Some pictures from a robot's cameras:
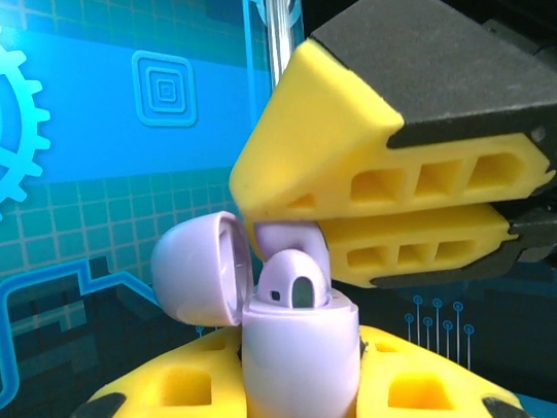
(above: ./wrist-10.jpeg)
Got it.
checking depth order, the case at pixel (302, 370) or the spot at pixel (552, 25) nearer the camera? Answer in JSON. {"value": "case at pixel (302, 370)"}
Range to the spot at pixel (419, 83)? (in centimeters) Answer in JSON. {"value_cm": 7.0}
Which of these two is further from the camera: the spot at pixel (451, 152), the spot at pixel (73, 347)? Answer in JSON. {"value": "spot at pixel (73, 347)"}
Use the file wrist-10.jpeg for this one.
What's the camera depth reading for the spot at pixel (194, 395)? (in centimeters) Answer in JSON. {"value_cm": 6.7}
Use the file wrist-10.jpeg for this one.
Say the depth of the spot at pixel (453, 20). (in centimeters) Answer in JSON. {"value_cm": 7.9}
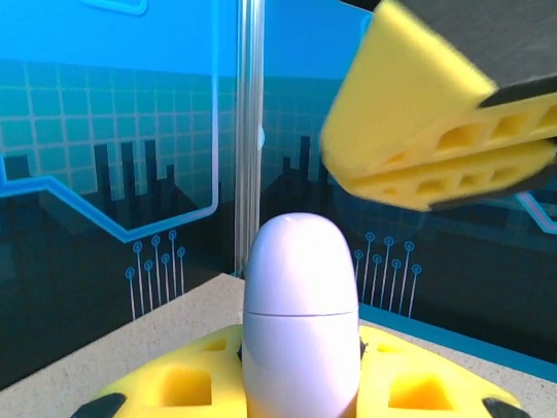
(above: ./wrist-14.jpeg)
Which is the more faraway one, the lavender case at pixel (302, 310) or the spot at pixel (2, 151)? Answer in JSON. {"value": "spot at pixel (2, 151)"}
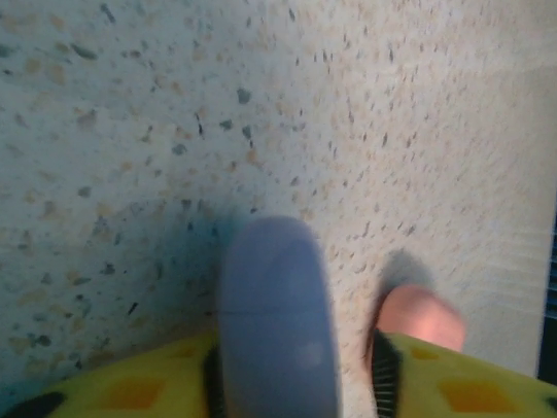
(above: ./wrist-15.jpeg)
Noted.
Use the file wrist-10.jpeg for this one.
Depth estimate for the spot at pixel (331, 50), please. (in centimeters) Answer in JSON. {"value_cm": 7.9}
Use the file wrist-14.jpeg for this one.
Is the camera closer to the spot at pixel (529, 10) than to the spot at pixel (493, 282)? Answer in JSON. {"value": true}
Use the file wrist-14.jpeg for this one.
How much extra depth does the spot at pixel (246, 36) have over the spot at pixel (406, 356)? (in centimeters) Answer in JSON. {"value_cm": 67.8}
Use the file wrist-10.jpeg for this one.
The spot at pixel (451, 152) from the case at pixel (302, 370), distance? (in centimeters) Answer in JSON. {"value_cm": 4.5}
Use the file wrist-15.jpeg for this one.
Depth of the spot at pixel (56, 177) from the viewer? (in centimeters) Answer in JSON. {"value_cm": 7.1}
